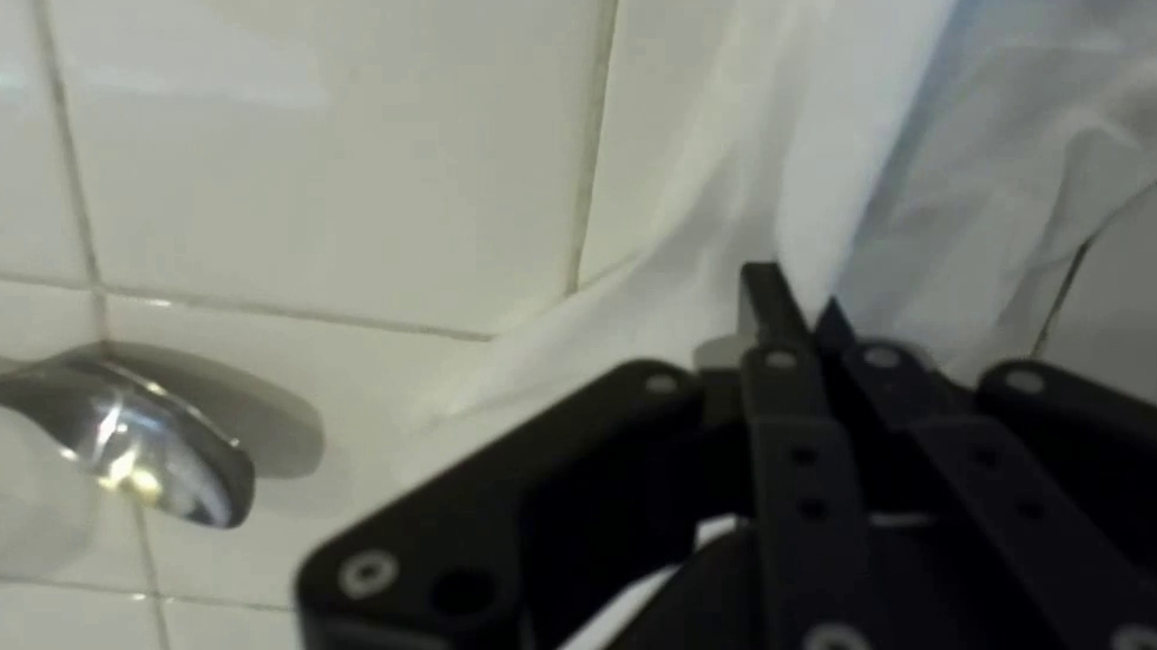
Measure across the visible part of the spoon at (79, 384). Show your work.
Real span ≈ 2.6 cm
Opposite edges: (56, 440), (95, 347)
Span in the image = √((95 - 56)² + (440 - 347)²) = 101 px
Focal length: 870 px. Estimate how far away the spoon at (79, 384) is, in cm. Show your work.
Depth = focal length × real span / span in the image = 870 × 2.6 / 101 = 22.4 cm
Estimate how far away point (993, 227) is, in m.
0.181
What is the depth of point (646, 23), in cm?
16.8
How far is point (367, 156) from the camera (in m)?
0.184
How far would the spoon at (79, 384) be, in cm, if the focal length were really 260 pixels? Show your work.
Depth = focal length × real span / span in the image = 260 × 2.6 / 101 = 6.7 cm
